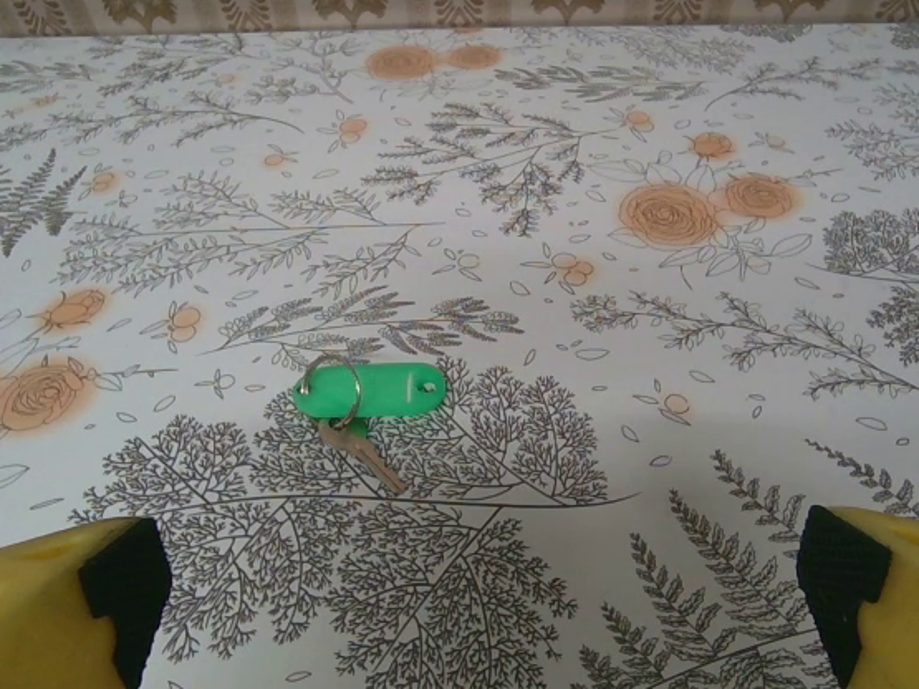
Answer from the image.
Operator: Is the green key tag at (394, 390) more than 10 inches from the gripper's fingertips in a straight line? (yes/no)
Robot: No.
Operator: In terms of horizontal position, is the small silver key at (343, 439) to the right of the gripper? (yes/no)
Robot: No.
